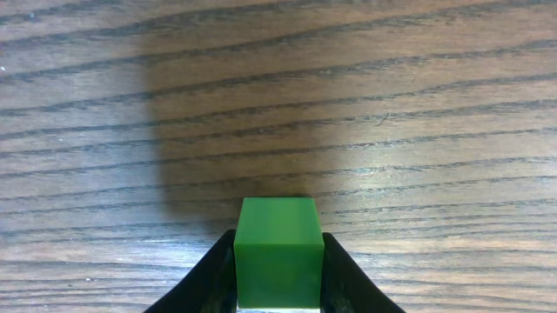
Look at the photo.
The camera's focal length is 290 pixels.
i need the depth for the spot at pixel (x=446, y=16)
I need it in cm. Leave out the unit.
9

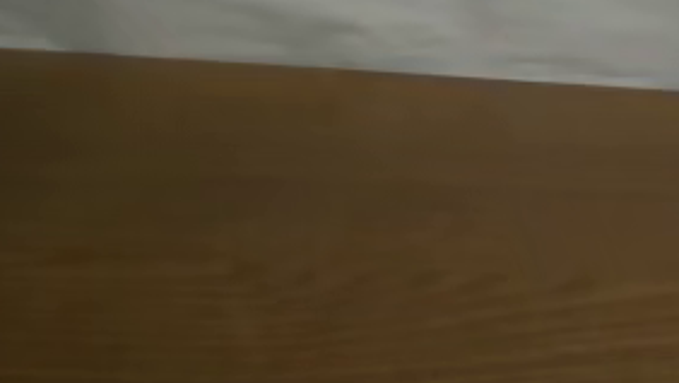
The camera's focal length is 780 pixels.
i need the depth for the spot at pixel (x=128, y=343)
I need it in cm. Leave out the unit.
38

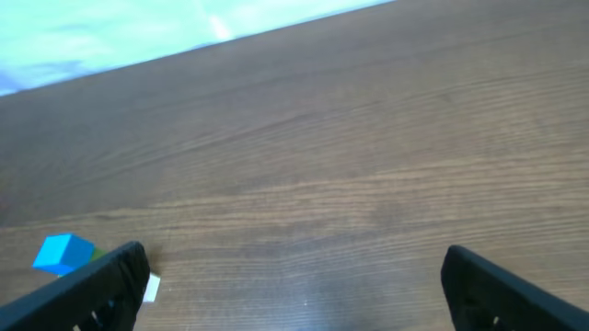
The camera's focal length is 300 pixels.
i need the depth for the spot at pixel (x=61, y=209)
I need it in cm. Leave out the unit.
46

